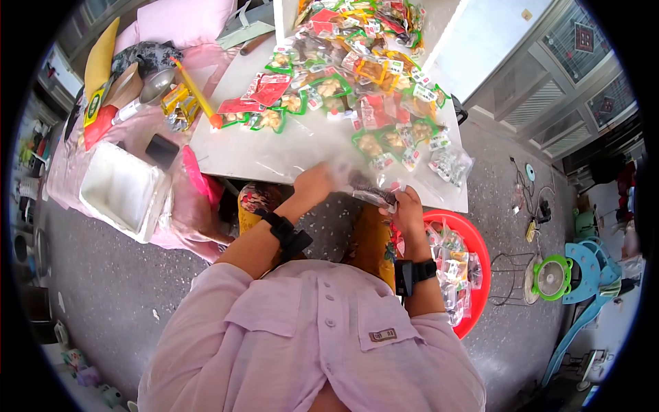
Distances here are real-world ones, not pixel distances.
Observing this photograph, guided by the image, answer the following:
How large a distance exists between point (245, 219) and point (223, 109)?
301 millimetres

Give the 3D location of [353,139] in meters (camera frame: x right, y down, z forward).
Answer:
(0.057, -0.163, 0.492)

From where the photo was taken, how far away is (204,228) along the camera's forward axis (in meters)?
0.535

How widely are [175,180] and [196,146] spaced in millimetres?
123

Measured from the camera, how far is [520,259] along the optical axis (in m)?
1.039

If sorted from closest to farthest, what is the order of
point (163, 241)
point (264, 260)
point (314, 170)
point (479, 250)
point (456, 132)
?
point (264, 260), point (314, 170), point (163, 241), point (456, 132), point (479, 250)

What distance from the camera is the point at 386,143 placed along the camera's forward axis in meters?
0.498

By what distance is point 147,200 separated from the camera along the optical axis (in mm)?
417

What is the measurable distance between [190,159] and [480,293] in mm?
1262

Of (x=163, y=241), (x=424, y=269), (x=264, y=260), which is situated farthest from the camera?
(x=163, y=241)

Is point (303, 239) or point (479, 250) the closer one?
point (303, 239)

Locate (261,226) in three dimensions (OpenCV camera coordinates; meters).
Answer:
(-0.115, 0.034, 0.336)

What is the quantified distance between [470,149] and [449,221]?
0.692 metres

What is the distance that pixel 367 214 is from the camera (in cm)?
51.9

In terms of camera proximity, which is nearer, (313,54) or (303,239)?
(303,239)

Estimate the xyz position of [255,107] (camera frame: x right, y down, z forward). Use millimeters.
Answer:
(-196, -258, 478)

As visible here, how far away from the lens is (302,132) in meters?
0.486

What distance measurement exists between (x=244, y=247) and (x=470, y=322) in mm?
1050

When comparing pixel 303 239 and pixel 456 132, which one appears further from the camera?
pixel 456 132

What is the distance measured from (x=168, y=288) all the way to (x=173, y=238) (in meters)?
0.599

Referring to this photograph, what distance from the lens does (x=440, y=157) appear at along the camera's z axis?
0.509 metres

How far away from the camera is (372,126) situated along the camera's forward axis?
48.6 centimetres

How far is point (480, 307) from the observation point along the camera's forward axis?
2.449 feet
